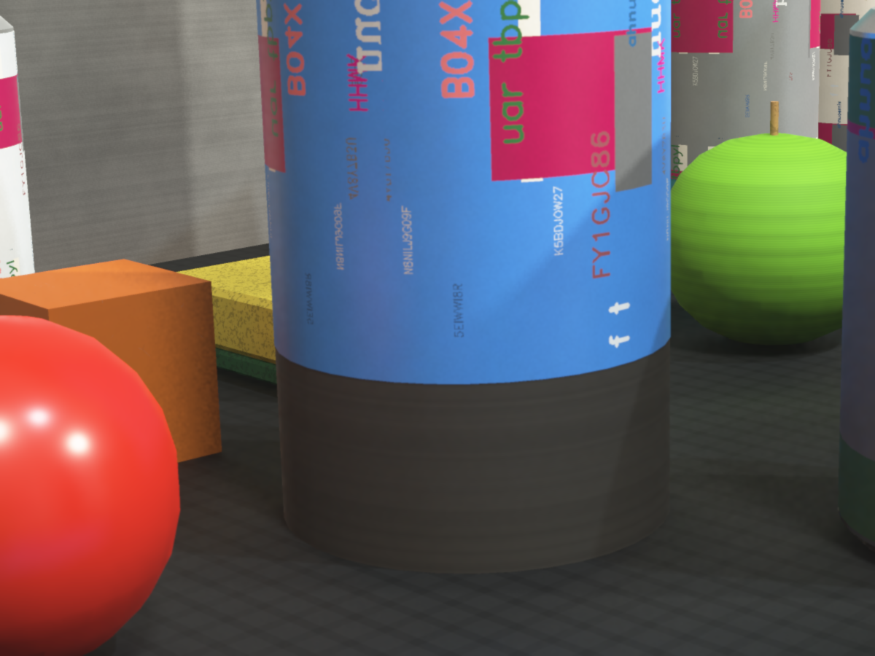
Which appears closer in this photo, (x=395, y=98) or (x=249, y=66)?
(x=395, y=98)

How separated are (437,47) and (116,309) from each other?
125mm

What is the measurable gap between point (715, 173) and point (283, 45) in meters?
0.200

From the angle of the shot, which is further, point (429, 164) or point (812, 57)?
point (812, 57)

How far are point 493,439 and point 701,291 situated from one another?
0.606 ft

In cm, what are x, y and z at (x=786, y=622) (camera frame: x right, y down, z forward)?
(6.5, 5.5, 31.3)

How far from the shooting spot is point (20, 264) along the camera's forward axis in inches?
18.34

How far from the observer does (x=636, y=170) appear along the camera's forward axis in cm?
33.9

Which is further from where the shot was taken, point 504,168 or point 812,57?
point 812,57

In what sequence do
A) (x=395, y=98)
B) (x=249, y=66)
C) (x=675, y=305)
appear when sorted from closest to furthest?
(x=395, y=98) → (x=675, y=305) → (x=249, y=66)

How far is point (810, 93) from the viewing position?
596mm

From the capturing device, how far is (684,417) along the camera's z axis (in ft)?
1.470

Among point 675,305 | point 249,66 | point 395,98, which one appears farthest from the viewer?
point 249,66

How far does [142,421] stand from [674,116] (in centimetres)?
34.9

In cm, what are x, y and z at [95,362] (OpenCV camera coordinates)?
(-5.9, 0.6, 29.0)

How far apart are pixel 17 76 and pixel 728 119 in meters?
0.249

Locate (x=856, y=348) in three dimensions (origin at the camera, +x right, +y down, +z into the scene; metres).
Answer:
(0.084, 0.004, 0.338)

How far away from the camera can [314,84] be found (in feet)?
1.087

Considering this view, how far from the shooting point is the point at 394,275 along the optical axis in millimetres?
331

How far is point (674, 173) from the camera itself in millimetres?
603

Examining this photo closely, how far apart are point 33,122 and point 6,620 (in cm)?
52.5

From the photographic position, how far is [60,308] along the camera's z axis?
395 millimetres

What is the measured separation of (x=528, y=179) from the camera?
0.325 metres
